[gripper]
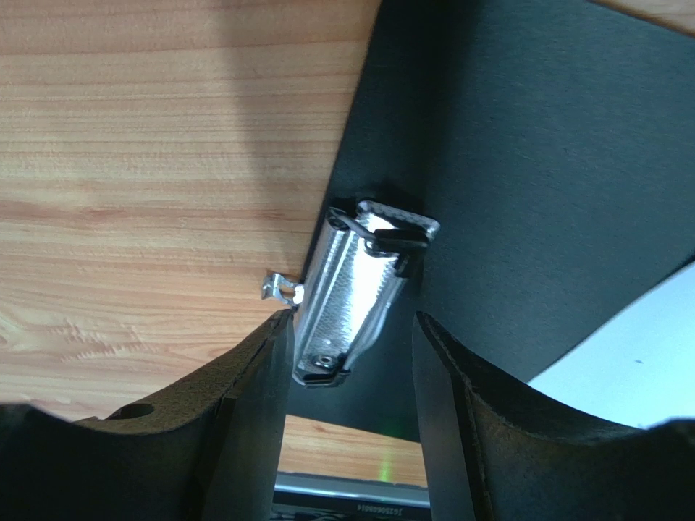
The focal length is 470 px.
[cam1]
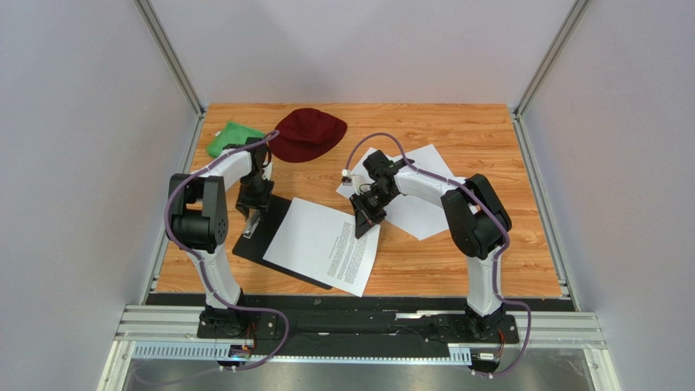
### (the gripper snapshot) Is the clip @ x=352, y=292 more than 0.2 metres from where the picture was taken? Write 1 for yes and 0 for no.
0

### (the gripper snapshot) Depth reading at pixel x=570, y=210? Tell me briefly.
The camera sees pixel x=570, y=210 at a depth of 0.118 metres.

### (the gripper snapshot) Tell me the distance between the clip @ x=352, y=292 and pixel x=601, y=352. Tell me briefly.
Measured point to point, the clip @ x=352, y=292 and pixel x=601, y=352 are 0.091 metres apart.

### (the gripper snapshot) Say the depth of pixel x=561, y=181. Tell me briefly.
Pixel x=561, y=181 appears at a camera distance of 0.111 metres.

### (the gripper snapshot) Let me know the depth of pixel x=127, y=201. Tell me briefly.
Seen from the camera, pixel x=127, y=201 lies at a depth of 0.140 metres.

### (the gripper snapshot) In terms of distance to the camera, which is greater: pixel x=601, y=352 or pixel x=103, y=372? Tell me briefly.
Of pixel x=601, y=352 and pixel x=103, y=372, the more distant from the viewpoint is pixel x=103, y=372.

